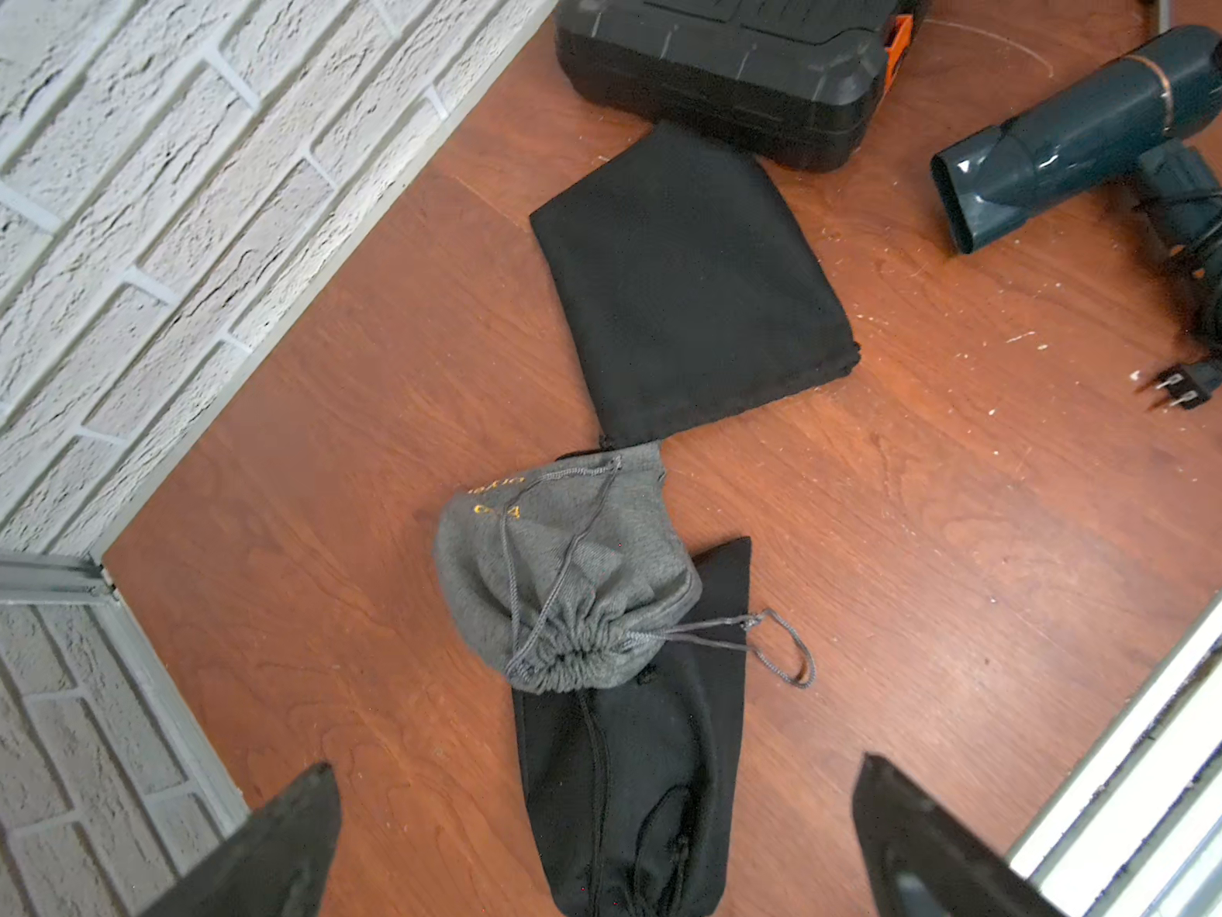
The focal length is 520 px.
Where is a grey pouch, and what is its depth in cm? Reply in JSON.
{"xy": [560, 565], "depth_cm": 26.7}
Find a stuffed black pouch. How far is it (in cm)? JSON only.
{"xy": [625, 774], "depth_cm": 30.6}
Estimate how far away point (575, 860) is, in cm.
30.6
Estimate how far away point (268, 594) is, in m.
0.481
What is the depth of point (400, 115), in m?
0.540
